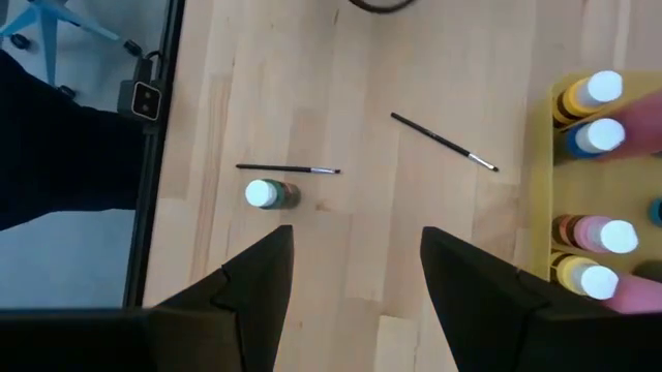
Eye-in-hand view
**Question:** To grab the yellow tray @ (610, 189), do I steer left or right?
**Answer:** right

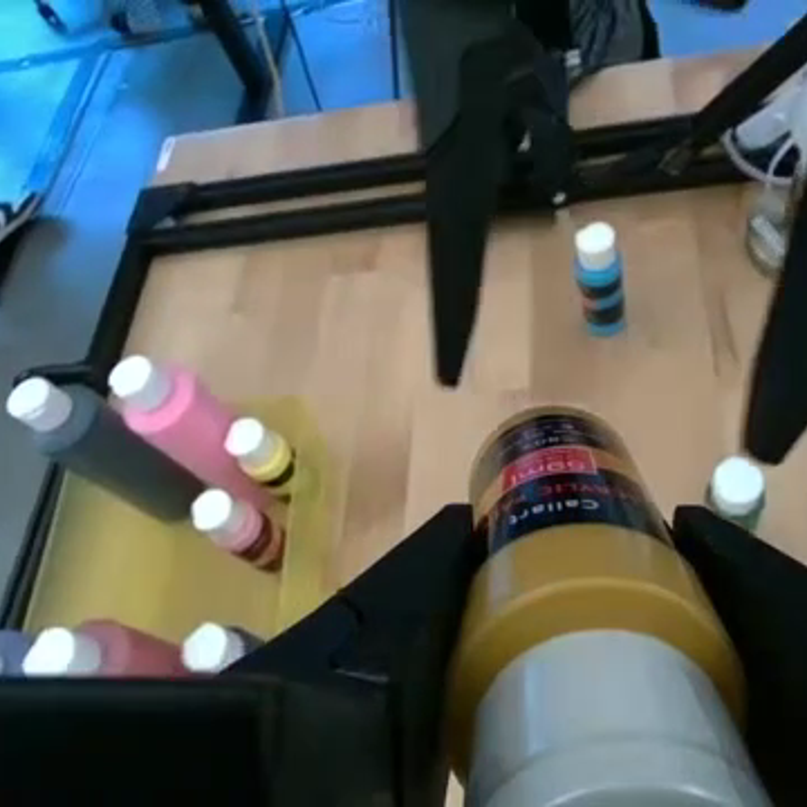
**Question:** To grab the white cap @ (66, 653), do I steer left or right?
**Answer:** left

